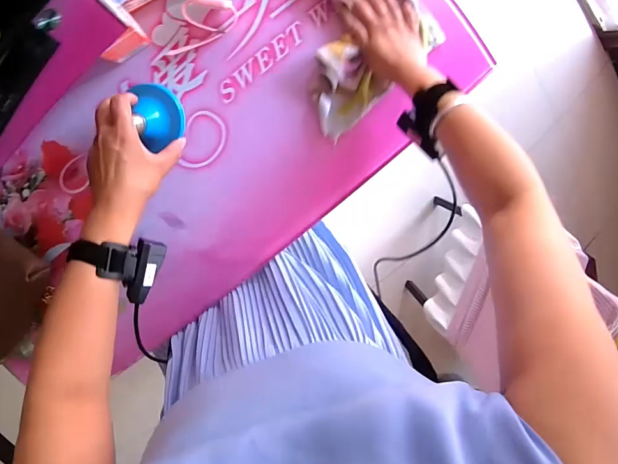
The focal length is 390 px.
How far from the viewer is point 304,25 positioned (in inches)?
18.64

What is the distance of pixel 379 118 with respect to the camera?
51.0 cm

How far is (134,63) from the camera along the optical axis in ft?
1.449

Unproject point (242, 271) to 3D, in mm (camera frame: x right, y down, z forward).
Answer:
(-93, 56, 543)

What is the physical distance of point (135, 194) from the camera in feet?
1.188

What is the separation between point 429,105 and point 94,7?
34.7cm

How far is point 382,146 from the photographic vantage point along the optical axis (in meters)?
0.522

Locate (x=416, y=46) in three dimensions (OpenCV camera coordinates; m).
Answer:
(0.158, -0.242, 0.471)

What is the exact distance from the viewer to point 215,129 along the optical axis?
0.488 m

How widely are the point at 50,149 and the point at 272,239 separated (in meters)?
0.339

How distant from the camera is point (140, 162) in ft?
1.196

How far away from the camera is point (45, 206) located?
469 mm

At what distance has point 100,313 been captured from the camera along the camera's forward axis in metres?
0.327

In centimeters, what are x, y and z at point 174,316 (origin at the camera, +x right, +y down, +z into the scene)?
(-19.5, 12.4, 54.0)

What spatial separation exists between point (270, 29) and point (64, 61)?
0.921ft
